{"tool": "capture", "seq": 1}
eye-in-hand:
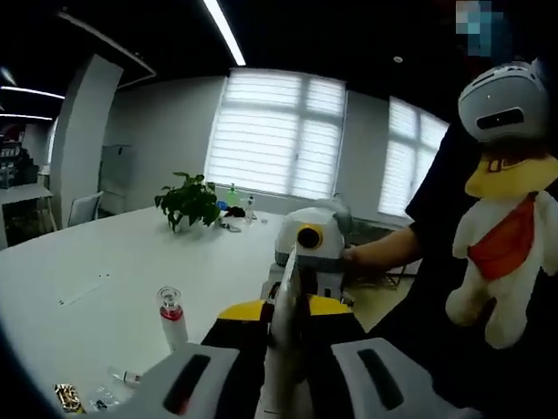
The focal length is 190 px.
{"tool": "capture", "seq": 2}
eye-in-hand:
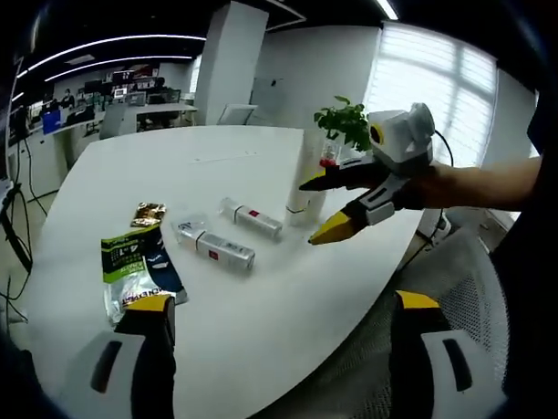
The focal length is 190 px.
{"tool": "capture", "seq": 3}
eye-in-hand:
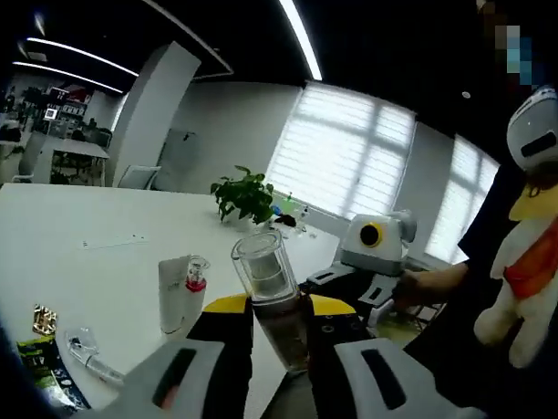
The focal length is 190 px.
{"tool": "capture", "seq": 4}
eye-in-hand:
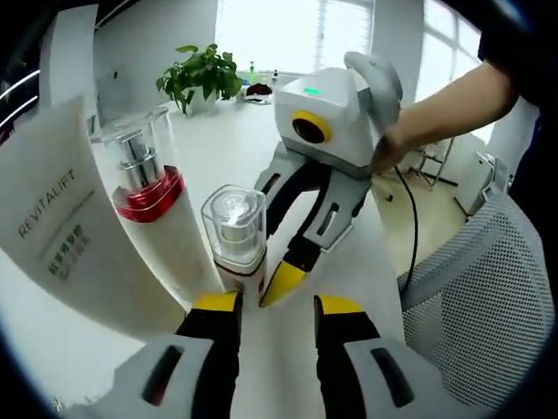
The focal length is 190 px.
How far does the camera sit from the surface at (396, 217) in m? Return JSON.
{"value_m": 1.53}
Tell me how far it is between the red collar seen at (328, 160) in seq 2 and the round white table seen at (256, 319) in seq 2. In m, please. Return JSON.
{"value_m": 0.29}
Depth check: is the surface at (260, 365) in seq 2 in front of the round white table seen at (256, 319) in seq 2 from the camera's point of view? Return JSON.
{"value": true}
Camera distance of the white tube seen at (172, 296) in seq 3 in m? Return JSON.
{"value_m": 0.24}
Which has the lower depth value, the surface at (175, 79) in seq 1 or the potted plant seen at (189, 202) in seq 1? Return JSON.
{"value": "potted plant seen at (189, 202) in seq 1"}
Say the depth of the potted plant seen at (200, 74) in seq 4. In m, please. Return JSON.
{"value_m": 0.57}
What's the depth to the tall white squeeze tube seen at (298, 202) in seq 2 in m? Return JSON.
{"value_m": 0.35}
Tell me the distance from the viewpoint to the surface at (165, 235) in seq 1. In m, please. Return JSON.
{"value_m": 0.92}
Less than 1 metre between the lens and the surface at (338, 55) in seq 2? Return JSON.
{"value": false}
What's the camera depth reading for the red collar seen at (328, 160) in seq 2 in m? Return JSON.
{"value_m": 0.35}
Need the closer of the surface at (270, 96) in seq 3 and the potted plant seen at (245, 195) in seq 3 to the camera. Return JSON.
{"value": "potted plant seen at (245, 195) in seq 3"}
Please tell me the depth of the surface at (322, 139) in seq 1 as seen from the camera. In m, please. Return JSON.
{"value_m": 2.46}
